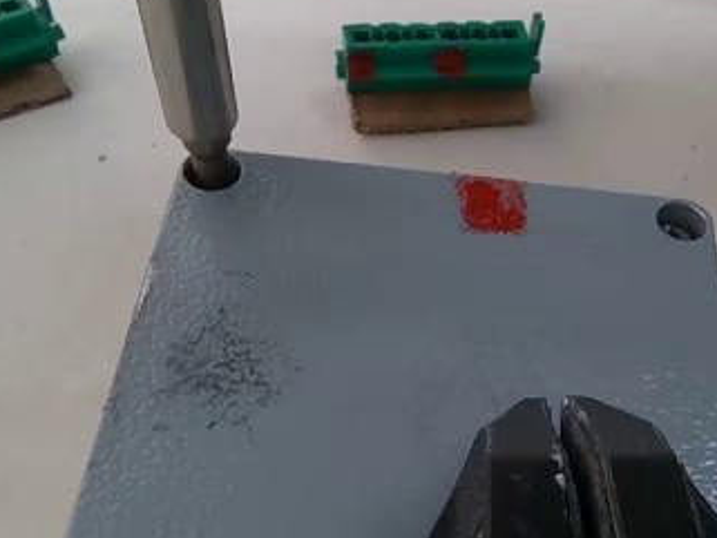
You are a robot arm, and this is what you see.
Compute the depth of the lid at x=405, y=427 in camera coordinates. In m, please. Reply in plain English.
Relative to the camera, the lid at x=405, y=427 sits at a depth of 0.10 meters.
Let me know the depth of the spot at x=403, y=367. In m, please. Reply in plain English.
The estimated depth of the spot at x=403, y=367 from the camera is 0.11 meters.
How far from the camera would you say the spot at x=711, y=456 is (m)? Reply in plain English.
The z-distance from the camera to the spot at x=711, y=456 is 0.10 meters.
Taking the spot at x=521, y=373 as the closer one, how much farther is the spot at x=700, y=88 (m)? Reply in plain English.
How much farther the spot at x=700, y=88 is than the spot at x=521, y=373 from the camera: 0.12 meters.
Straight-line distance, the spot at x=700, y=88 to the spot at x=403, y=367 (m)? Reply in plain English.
A straight line from the spot at x=700, y=88 to the spot at x=403, y=367 would be 0.16 meters long.
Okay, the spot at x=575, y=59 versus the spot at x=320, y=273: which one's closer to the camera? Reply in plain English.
Looking at the spot at x=575, y=59 and the spot at x=320, y=273, the camera sits closer to the spot at x=320, y=273.
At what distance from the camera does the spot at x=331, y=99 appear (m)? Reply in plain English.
The spot at x=331, y=99 sits 0.22 meters from the camera.
